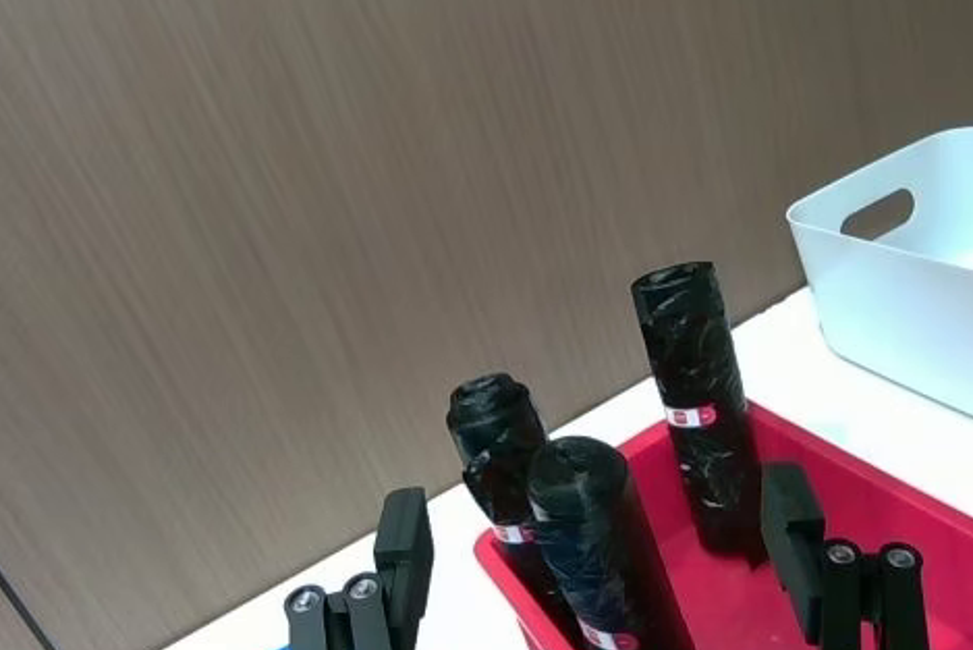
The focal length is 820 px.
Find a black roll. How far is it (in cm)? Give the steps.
Location: (596, 540)
Edge pixels: (557, 578), (654, 543)
Span in the image = √((654 − 557)² + (578 − 543)²) = 103 px
True span ≈ 4.1 cm
Depth = focal length × true span / span in the image = 820 × 4.1 / 103 = 32.6 cm
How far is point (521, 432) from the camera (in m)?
0.388
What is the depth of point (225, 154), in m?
0.505
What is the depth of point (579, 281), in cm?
63.3
